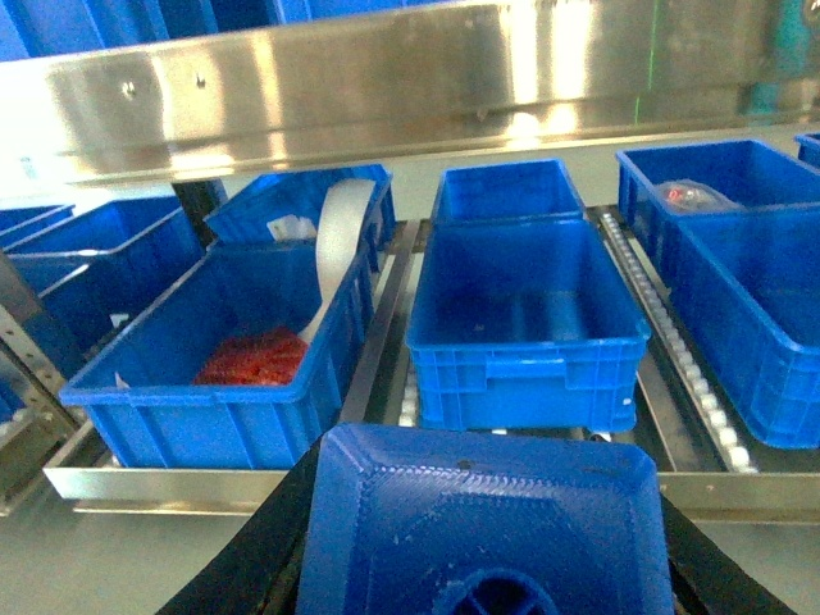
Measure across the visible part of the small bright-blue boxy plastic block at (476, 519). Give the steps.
Actual size: about 4.4 cm
Endpoints: (310, 519), (661, 519)
Apparent size = 661 - 310 = 351 px
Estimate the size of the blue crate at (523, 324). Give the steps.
Actual size: about 32.0 cm
Endpoints: (410, 323), (647, 326)
Apparent size = sqrt((647 - 410)^2 + (326 - 323)^2) = 237 px
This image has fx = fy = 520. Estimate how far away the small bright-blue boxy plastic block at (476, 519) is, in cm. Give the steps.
Distance = focal length * actual size / apparent size = 520 * 4.4 / 351 = 6.5 cm
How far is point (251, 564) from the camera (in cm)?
6.2
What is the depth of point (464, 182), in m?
1.442
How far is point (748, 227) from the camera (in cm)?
94.8
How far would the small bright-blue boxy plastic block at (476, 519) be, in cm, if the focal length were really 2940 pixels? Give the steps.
Distance = focal length * actual size / apparent size = 2940 * 4.4 / 351 = 36.9 cm
